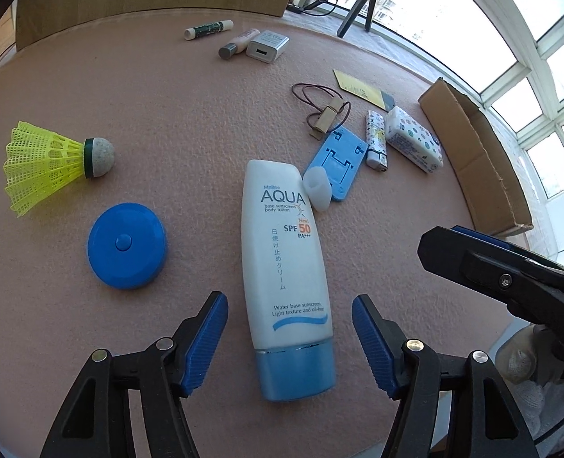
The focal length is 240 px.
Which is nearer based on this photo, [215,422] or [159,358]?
[159,358]

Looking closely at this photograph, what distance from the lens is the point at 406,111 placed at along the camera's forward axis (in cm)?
28.9

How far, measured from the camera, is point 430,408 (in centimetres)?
4.1

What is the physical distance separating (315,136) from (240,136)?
0.067 metres

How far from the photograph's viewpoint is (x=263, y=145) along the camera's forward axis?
18.0cm

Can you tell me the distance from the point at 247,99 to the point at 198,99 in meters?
0.045

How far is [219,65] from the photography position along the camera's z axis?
0.203 m

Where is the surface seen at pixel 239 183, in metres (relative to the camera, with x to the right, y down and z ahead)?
(-0.029, -0.031, 0.162)

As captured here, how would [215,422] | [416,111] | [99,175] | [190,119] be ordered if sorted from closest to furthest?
1. [215,422]
2. [99,175]
3. [190,119]
4. [416,111]

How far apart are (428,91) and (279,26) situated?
0.857 feet

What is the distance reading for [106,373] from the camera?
0.174 feet

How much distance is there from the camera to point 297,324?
0.368 ft

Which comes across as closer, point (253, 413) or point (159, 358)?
point (159, 358)

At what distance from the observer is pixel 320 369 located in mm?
108

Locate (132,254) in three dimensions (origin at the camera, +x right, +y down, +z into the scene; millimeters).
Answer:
(-81, 13, 112)

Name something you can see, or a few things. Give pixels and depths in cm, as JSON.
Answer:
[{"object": "sunscreen tube", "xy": [284, 262], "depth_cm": 12.4}, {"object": "pink mat", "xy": [171, 122], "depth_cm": 16.2}]

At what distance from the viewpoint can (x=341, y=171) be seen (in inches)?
7.44

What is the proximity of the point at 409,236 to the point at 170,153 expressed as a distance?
0.209 m
